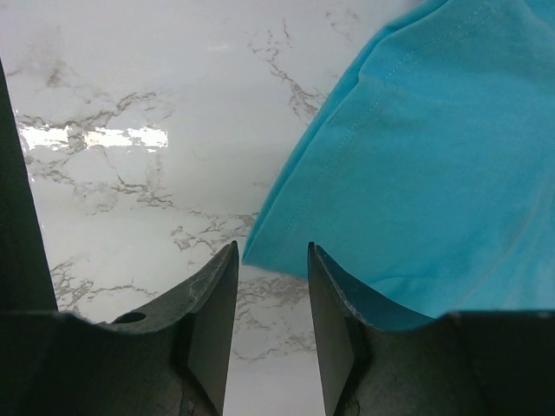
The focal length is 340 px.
Does the camera see the spot at 214,48 from a shorter distance than the spot at 244,306? (Y/N)
Y.
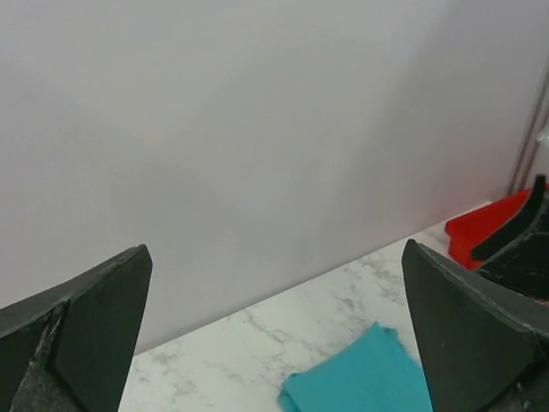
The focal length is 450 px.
Does the camera see the spot at 106,393 from a shorter distance than the spot at 50,3? (Y/N)
Y.
